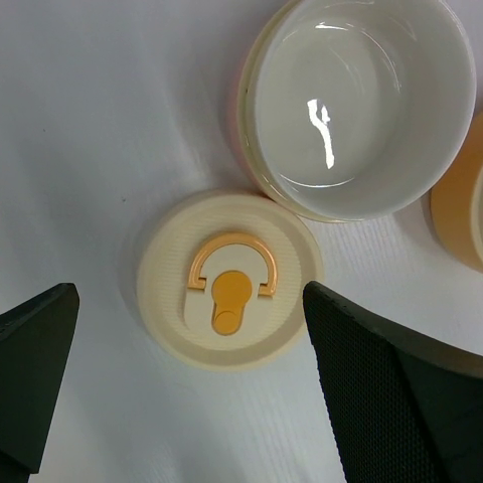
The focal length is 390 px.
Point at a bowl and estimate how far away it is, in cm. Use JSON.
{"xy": [356, 91], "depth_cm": 22.0}
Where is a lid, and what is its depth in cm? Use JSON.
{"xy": [229, 262], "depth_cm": 23.3}
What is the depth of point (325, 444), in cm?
29.4
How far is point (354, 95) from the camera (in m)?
0.22
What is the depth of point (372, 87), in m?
0.22
